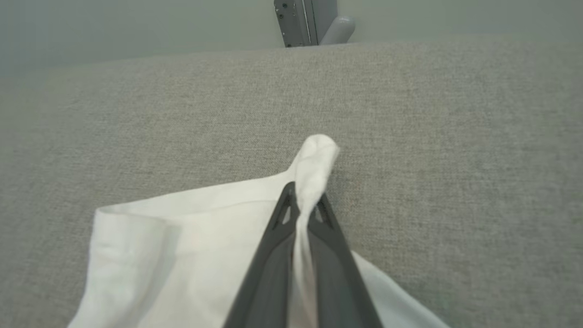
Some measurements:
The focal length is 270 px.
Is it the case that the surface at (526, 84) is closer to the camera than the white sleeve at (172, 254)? no
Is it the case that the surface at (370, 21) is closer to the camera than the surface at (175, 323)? no
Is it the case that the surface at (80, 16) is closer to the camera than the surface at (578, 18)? no
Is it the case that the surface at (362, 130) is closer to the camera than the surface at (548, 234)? no
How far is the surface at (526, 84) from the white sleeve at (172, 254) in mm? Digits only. 196
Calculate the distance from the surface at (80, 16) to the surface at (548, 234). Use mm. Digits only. 737
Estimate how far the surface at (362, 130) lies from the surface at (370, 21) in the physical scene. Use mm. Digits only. 413
